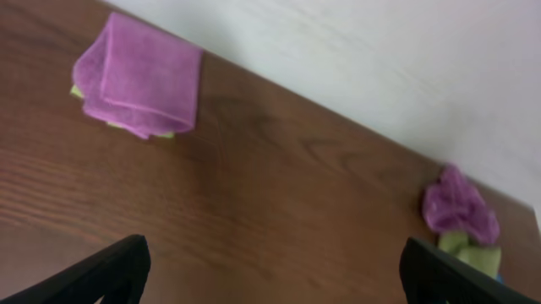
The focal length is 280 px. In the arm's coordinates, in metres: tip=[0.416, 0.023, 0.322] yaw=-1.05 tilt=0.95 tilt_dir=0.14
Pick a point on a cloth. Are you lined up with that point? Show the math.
Cloth: at (136, 71)
Spot straight below the gripper: (158, 261)
Gap right in the image ≈ -0.074 m
Gap up in the image ≈ 0.237 m
Image right, in the arm's axes = (cos(yaw), sin(yaw)) = (cos(-1.05), sin(-1.05)) = (0.498, -0.867)
Image up, in the arm's axes = (-sin(yaw), cos(yaw)) = (0.867, 0.498)
Move = gap right · image right + gap up · image up = -0.074 · (0.498, -0.867) + 0.237 · (0.867, 0.498) = (0.169, 0.182) m
Target = tip + move = (0.416, 0.023) + (0.169, 0.182) = (0.585, 0.205) m
Distance to move = √(0.169² + 0.182²) = 0.248 m
Lined up (within 0.02 m)? 0.248 ≥ 0.02, so no
